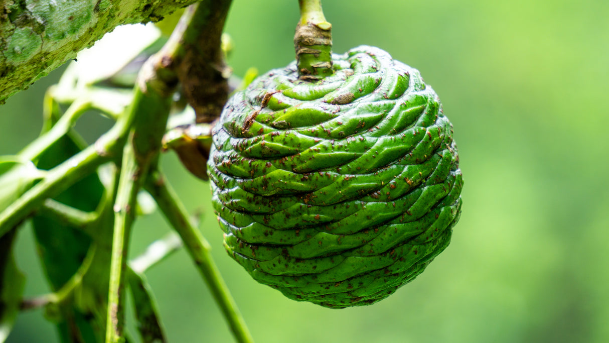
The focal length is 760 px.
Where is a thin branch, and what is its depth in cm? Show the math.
Location: (56, 130)
Edge pixels: (25, 157), (88, 101)
Size in pixels = √((88 - 25)² + (157 - 101)²) = 84 px
Physical size ≈ 3.4 cm
Distance = focal length · physical size / size in pixels = 760 · 3.4 / 84 = 30.8 cm
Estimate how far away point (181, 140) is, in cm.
25.8
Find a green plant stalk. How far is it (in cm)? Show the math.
Location: (68, 214)
Edge pixels: (41, 206), (94, 221)
Size in pixels = √((94 - 41)² + (221 - 206)²) = 55 px
Physical size ≈ 2.1 cm
Distance = focal length · physical size / size in pixels = 760 · 2.1 / 55 = 29.0 cm
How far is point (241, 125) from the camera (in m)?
0.208
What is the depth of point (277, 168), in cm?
20.2
